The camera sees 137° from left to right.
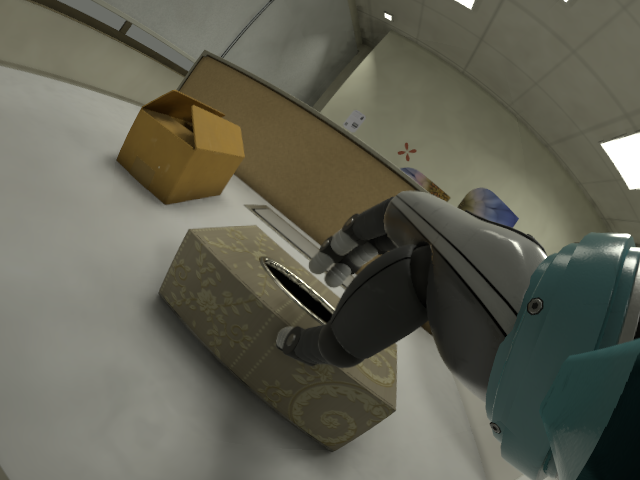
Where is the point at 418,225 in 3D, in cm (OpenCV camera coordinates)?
(3.7, -0.5, 9.5)

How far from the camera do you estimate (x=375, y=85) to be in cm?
238.9

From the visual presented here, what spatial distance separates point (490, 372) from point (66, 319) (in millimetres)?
221

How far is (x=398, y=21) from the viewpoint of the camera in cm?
203.5

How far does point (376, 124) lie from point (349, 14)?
130.5cm

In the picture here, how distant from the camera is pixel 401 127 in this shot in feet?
7.842

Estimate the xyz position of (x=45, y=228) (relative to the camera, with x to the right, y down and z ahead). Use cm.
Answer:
(-24.0, -1.0, 14.5)

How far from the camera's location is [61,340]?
10.2 centimetres

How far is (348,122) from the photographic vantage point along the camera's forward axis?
2.498 m

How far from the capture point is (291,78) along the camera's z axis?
232.2 centimetres

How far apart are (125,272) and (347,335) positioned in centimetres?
20.7

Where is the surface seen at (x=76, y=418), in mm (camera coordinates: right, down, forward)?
(-130, 95, 76)

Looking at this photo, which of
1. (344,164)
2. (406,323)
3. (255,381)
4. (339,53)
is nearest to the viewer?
(406,323)

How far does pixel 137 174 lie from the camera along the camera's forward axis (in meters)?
0.325

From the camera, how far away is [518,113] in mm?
1998

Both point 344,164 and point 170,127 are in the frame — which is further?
point 344,164

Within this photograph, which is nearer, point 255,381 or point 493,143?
point 255,381

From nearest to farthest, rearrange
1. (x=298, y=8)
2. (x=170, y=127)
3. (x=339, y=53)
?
(x=170, y=127)
(x=298, y=8)
(x=339, y=53)

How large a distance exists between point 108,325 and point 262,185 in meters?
0.634

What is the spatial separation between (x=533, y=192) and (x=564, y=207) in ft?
1.593

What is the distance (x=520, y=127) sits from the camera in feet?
6.842

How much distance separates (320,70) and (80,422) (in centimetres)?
324.3

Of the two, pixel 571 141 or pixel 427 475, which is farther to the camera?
pixel 571 141
